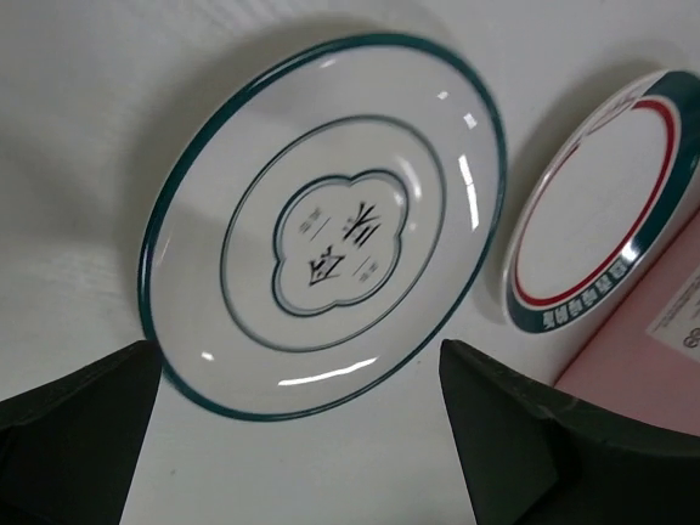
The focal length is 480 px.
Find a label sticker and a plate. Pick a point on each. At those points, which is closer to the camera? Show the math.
Label sticker: at (677, 325), depth ~ 38.7 cm
Plate: at (323, 219), depth ~ 20.6 cm
Compare the depths: 20.6 < 38.7
Closer to the camera: plate
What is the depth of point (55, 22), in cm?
12.6
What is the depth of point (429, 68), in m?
0.188
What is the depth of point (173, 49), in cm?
14.3
